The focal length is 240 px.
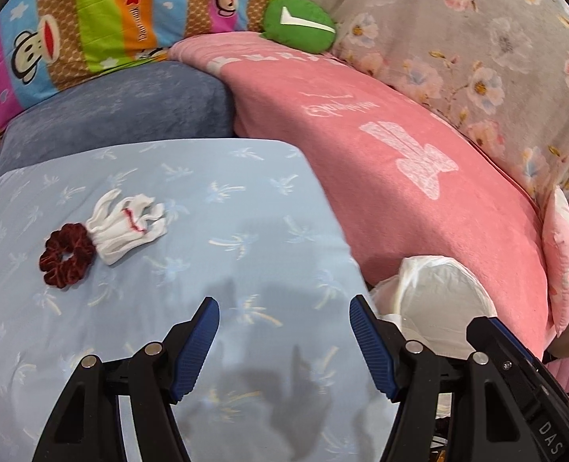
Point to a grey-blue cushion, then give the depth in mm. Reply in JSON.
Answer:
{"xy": [122, 108], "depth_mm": 441}

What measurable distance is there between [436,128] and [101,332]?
3.111 feet

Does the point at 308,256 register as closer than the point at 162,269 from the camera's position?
No

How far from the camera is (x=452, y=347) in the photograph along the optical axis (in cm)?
34.7

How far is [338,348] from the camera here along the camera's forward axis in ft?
0.759

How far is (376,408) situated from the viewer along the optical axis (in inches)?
7.64

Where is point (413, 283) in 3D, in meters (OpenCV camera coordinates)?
(0.177, 0.071, 0.295)

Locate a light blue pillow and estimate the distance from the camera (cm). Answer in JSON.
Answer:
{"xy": [201, 199], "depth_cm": 31.0}

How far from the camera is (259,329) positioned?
0.749ft

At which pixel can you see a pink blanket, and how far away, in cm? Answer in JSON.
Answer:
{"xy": [418, 199], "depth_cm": 37.1}

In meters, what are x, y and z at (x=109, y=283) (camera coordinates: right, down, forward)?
(-0.190, 0.056, 0.211)

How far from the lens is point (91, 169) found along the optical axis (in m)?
0.297

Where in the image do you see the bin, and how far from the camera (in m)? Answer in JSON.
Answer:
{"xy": [438, 294], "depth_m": 0.381}

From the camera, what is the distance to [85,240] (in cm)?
21.3

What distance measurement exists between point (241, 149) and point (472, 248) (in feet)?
1.446

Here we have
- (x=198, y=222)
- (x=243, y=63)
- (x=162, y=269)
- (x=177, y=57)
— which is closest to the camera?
(x=162, y=269)

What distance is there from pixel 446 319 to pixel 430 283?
9.6cm

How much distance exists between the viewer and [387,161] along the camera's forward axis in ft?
1.314

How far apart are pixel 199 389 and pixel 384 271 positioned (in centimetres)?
39.3

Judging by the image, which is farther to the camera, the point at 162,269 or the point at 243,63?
the point at 243,63

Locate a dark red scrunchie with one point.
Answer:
(67, 255)

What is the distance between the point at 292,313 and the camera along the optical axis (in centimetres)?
24.6
